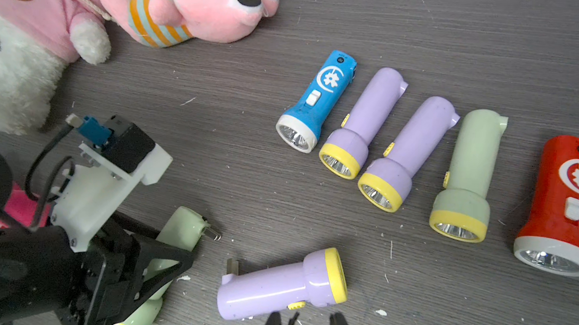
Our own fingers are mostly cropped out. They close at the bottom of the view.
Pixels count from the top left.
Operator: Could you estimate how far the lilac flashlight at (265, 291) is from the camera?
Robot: 23.2cm.
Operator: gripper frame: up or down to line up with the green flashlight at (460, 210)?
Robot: In the gripper's own frame, pointing straight at the green flashlight at (460, 210) requires the gripper to move down.
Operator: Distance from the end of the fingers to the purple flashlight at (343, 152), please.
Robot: Close to 17.1cm.
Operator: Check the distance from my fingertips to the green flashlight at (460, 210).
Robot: The fingertips are 17.9cm from the green flashlight at (460, 210).
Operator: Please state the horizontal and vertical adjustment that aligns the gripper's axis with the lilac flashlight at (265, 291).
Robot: To line the gripper up with the lilac flashlight at (265, 291) in its own frame, it should move 4.3cm to the left and 10.1cm down.
